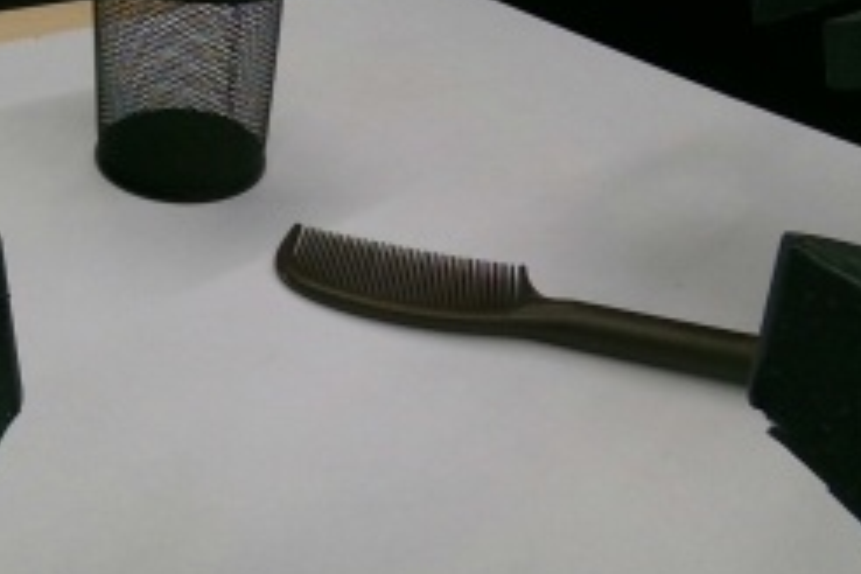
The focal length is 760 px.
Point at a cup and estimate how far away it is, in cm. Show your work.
Position in the image: (190, 106)
Edge pixels: (96, 64), (274, 64)
Span in pixels = 274 - 96 = 178 px
Real span ≈ 7.6 cm
Distance from the camera = focal length * real span / span in pixels = 760 * 7.6 / 178 = 32.4 cm
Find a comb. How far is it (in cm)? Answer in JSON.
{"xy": [393, 285], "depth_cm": 31.6}
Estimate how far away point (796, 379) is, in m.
0.087
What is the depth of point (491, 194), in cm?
39.9
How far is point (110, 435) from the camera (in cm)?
23.9
